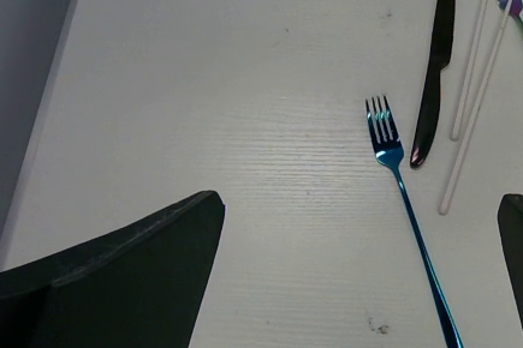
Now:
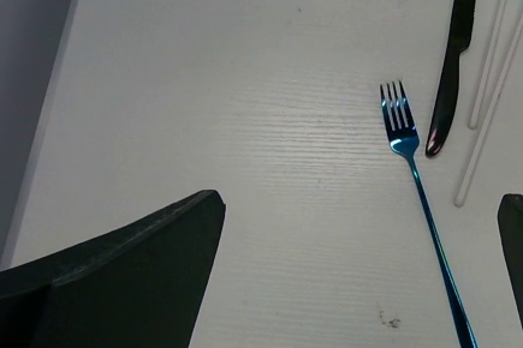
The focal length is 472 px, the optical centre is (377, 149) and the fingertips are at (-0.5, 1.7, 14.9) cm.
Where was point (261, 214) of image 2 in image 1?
[252, 225]
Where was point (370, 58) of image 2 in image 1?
[356, 75]
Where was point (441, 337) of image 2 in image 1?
[429, 342]
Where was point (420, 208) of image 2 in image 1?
[406, 217]
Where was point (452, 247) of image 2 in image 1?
[438, 254]
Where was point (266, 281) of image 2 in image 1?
[257, 291]
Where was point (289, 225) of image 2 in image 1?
[279, 235]
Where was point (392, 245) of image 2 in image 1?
[380, 253]
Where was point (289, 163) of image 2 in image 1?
[278, 176]
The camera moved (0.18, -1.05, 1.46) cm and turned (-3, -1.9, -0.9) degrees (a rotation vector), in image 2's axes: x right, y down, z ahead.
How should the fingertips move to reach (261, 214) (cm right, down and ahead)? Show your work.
In image 1: (252, 225)
Lens distortion: small
With the camera's turn undone = (252, 225) rotated by (3, 1.9, 0.9) degrees = (268, 198)
Disparity in y = 198 - 214 = -16 px
Pixels from centre = 198 - 149 = 49 px
Depth = (focal length × move down - pixels from centre × move ahead) / disparity = (472 × (-1.05) - 49 × 1.46) / (-16) = (-495.6 - 71.54) / (-16) = -567.14 / (-16) = 35.4 cm
Right of the camera = (x - centre x) × depth / focal length = (261 - 377) × 35.4 / 472 = -8.7 cm
Down from the camera = (y - centre y) × depth / focal length = (214 - 149) × 35.4 / 472 = 4.9 cm
Offset = (right, down, depth) - fingertips = (-8.7, 4.9, 35.4) - (-0.5, 1.7, 14.9) = (-8.2, 3.2, 20.5) cm
Between the fingers? no
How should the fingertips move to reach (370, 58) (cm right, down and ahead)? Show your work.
In image 1: (356, 75)
Lens distortion: small
With the camera's turn undone = (356, 75) rotated by (3, 1.9, 0.9) degrees = (373, 49)
Disparity in y = 49 - 58 = -9 px, too small to triangulate
Depth by eye ≈ 39.6 cm
Right of the camera = (x - centre x) × depth / focal length = (370 - 377) × 39.6 / 472 = -0.6 cm
Down from the camera = (y - centre y) × depth / focal length = (58 - 149) × 39.6 / 472 = -7.6 cm
Offset = (right, down, depth) - fingertips = (-0.6, -7.6, 39.6) - (-0.5, 1.7, 14.9) = (-0.1, -9.3, 24.7) cm
Between the fingers? no
